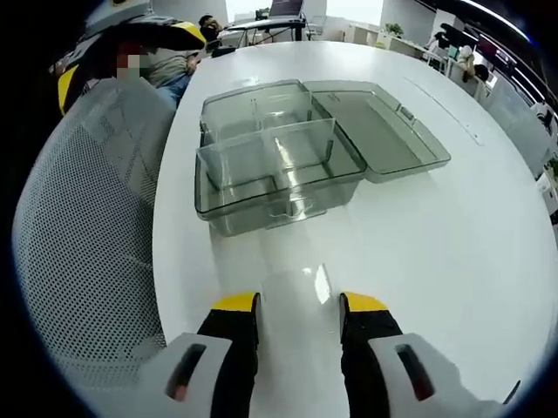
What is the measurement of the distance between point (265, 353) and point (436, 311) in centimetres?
14.7

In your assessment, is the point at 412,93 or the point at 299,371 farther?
the point at 412,93

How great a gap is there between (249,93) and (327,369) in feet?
0.931

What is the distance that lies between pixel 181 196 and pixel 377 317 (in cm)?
19.4

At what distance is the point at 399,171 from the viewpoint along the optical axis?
5.07 inches

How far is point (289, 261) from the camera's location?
5.37 inches

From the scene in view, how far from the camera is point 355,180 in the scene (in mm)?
120

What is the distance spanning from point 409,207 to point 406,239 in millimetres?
35

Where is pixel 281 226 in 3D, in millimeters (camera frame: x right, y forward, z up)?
(-10, 149, -11)

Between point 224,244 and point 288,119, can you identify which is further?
point 288,119

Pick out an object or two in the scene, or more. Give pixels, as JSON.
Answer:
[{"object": "white mesh chair", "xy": [83, 218]}, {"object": "monitor", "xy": [283, 7]}]

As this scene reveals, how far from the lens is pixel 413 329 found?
0.104 meters

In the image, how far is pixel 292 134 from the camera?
138 millimetres

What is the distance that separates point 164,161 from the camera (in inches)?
7.64

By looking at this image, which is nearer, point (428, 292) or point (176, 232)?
point (428, 292)

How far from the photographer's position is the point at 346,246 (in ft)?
0.463

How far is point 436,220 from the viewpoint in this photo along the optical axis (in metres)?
0.150

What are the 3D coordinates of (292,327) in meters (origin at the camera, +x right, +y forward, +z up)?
(0.000, 0.113, -0.081)
